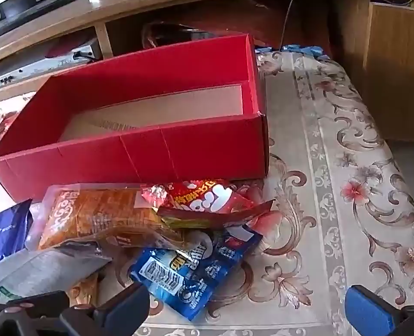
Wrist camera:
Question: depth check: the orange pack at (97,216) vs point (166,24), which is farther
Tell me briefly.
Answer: For the orange pack at (97,216) versus point (166,24), the deeper object is point (166,24).

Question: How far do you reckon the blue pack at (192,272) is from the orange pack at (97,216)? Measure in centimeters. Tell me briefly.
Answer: Straight-line distance, the blue pack at (192,272) to the orange pack at (97,216): 8.3 cm.

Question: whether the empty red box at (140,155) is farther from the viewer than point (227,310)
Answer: Yes

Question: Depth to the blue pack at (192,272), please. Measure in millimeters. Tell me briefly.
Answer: The blue pack at (192,272) appears at a camera distance of 215 mm.

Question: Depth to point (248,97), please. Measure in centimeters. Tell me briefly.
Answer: In camera coordinates, point (248,97) has a depth of 38.1 cm.

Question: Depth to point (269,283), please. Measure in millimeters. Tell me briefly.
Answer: The camera is separated from point (269,283) by 216 mm.

